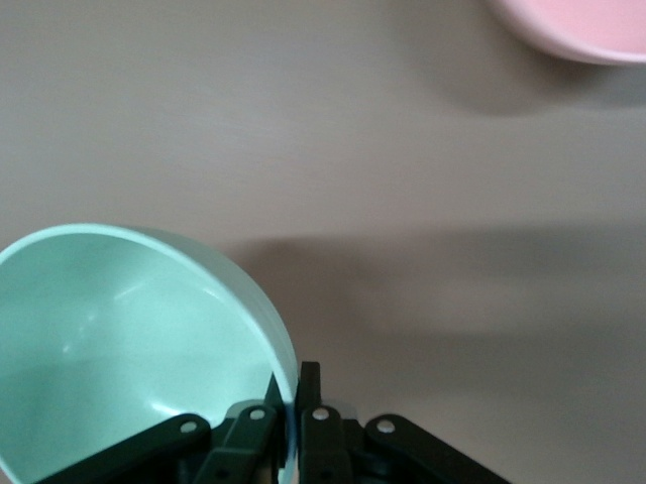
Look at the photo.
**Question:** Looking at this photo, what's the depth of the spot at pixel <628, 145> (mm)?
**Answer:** Depth: 199 mm.

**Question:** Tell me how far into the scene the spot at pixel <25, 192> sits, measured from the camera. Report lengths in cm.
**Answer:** The depth is 25.4 cm.

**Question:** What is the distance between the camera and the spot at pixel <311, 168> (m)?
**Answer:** Close to 0.225 m.

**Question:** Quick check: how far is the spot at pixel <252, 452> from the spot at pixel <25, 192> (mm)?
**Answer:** Around 254 mm.

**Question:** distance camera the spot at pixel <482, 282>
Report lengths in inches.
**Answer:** Its depth is about 8.7 in.

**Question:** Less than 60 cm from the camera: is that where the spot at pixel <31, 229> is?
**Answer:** yes

